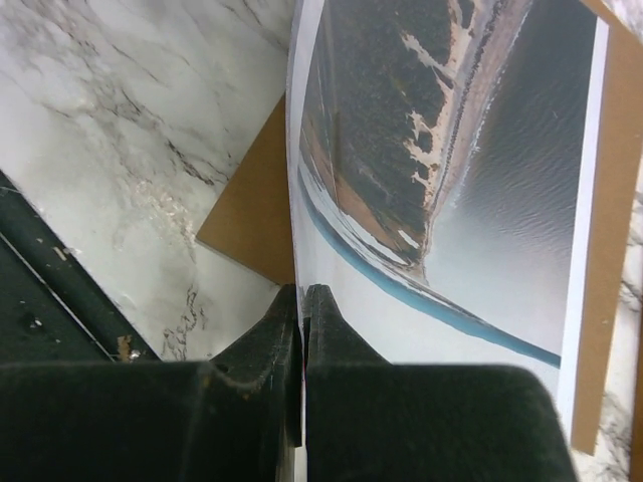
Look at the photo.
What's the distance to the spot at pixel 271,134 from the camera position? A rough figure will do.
0.22 meters
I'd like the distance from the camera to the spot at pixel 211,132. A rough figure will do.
0.21 meters
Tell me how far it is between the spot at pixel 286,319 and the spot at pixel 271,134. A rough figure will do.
0.14 meters
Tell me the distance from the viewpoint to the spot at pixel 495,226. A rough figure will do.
0.28 meters
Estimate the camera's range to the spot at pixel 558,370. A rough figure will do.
0.28 meters
